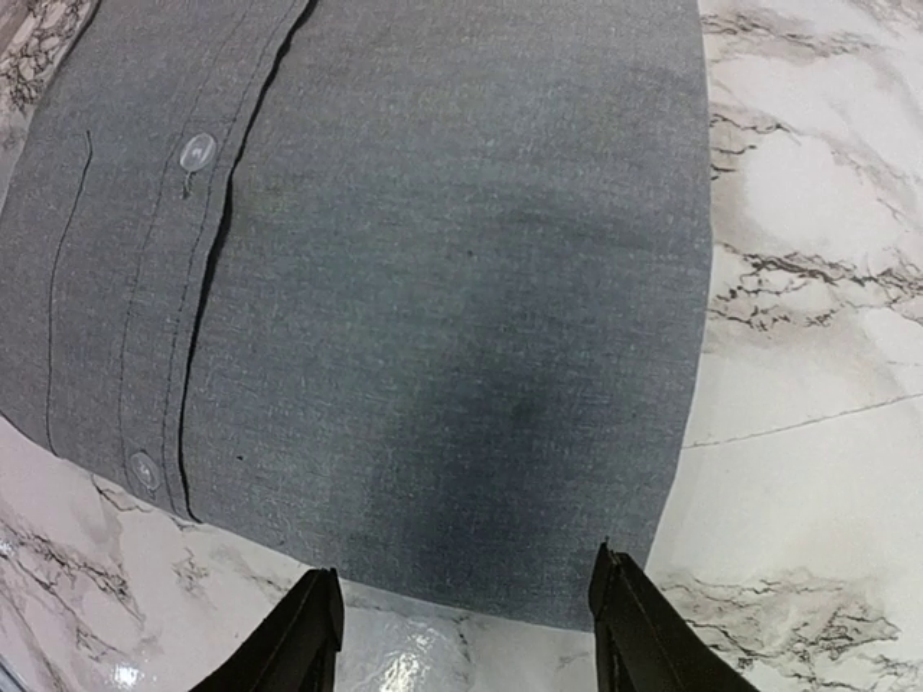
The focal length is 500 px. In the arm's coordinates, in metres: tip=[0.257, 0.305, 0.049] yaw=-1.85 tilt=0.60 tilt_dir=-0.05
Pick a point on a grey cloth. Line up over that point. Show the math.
Grey cloth: pixel (447, 299)
Going straight down, the gripper lands at: (468, 560)
Gap right in the image ≈ -0.003 m
Gap up in the image ≈ 0.066 m
Image right, in the arm's axes = (cos(yaw), sin(yaw)) = (cos(-1.85), sin(-1.85)) = (-0.276, -0.961)
Image up, in the arm's axes = (-sin(yaw), cos(yaw)) = (0.961, -0.276)
Move = gap right × image right + gap up × image up = -0.003 × (-0.276, -0.961) + 0.066 × (0.961, -0.276) = (0.064, -0.015) m
Goal = tip + move = (0.257, 0.305) + (0.064, -0.015) = (0.321, 0.290) m
Distance to move = √(0.064² + (-0.015)²) = 0.066 m
Lined up already (within 0.02 m)? 0.066 ≥ 0.02, so no
